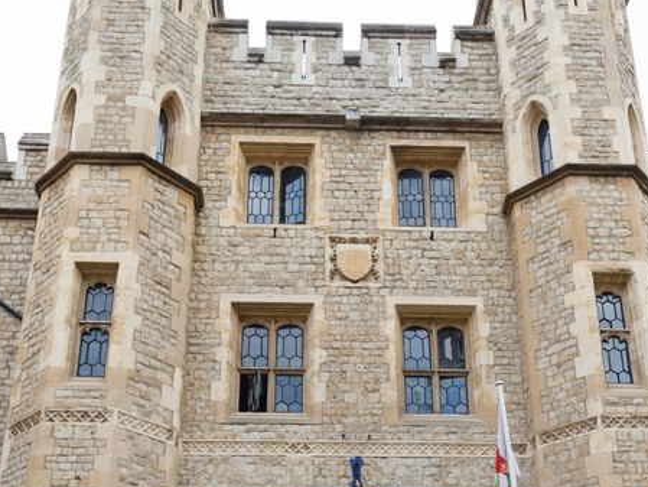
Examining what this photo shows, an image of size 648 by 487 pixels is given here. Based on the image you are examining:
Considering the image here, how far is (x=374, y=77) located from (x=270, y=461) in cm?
717

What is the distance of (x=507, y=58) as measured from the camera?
16.5m

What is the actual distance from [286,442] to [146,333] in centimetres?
244

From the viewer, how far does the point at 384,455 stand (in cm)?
1304

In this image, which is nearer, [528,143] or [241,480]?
[241,480]

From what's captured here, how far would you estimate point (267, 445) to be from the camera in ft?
43.1

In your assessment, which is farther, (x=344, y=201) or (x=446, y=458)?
(x=344, y=201)

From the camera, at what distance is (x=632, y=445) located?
12.1 m

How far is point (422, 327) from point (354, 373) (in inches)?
56.6

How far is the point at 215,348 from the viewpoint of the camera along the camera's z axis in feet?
45.6

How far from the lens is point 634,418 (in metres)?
12.3

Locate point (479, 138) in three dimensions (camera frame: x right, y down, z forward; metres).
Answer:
(2.63, -1.75, 16.09)

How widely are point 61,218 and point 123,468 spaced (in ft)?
13.0

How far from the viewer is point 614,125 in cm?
1490

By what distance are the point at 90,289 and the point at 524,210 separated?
259 inches

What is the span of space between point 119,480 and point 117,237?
3.57 meters

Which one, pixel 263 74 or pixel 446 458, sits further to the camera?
pixel 263 74

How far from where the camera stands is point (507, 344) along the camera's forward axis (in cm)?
1402

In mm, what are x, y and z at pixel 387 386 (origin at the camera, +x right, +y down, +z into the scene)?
(926, 2058, 13590)

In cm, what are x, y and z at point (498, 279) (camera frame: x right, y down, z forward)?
(271, 56, 1461)

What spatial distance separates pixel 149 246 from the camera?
13874mm
